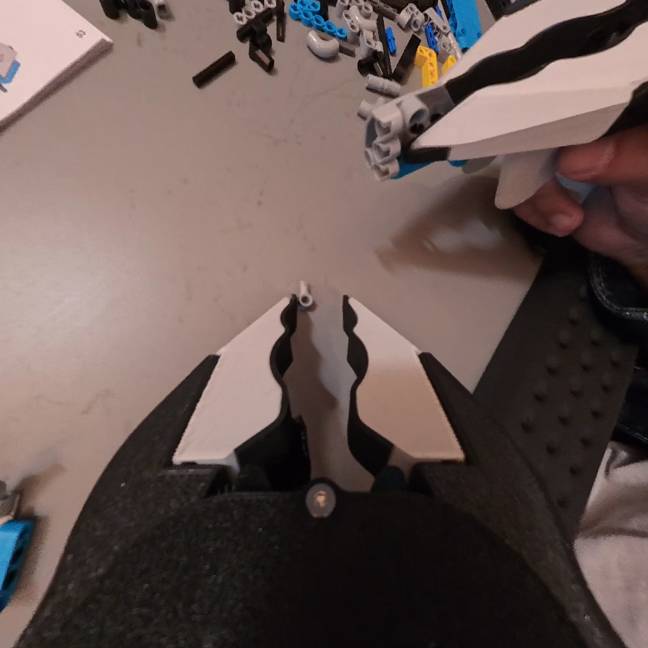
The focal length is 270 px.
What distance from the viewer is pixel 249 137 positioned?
160 millimetres

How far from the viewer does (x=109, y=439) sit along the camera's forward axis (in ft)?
0.41

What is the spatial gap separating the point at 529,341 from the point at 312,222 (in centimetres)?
16.5

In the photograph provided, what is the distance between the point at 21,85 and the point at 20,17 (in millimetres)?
37

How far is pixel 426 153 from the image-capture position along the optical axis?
9.9 cm

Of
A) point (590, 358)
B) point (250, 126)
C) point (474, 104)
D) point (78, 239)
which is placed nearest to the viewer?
point (474, 104)

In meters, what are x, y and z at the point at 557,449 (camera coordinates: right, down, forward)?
(0.147, 0.079, 0.171)

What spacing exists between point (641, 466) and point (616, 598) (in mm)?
93

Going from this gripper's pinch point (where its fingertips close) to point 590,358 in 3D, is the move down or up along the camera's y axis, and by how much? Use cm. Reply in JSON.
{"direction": "down", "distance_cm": 3.9}

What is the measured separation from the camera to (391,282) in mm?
176

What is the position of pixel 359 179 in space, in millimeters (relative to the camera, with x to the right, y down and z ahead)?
(23, -95, 178)

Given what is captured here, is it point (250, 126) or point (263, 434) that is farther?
point (250, 126)

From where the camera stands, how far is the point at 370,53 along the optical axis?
188 mm

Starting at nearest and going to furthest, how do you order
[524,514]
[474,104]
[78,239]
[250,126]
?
[524,514] < [474,104] < [78,239] < [250,126]

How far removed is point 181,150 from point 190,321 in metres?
0.09

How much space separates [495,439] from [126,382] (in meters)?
0.15

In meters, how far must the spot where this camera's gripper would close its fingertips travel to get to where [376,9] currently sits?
0.22

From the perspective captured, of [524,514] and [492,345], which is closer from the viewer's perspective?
[524,514]

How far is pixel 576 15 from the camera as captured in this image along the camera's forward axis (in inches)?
3.88

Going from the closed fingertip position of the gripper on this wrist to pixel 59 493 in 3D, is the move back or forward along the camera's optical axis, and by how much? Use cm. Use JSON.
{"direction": "back", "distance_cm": 3.7}

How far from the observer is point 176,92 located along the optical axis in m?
0.15

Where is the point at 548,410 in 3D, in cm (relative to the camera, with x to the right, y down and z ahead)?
(14.4, 5.5, 17.4)

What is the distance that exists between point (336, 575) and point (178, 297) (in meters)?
0.13

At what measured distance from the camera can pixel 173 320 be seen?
13.7 cm

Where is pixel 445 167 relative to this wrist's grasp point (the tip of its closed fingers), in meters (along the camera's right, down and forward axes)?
(0.089, -0.101, 0.048)

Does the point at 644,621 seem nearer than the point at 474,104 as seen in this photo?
No

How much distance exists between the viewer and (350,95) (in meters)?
0.18
